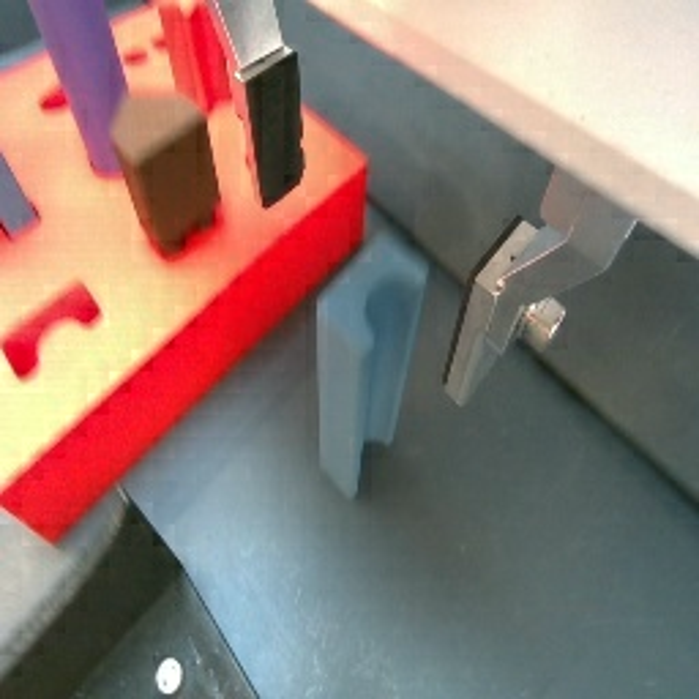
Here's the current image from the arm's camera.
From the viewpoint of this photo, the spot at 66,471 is 19.3 cm away.
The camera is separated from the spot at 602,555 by 21.4 cm.
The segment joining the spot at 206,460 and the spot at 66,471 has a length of 6.4 cm.
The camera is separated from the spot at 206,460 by 23.1 cm.
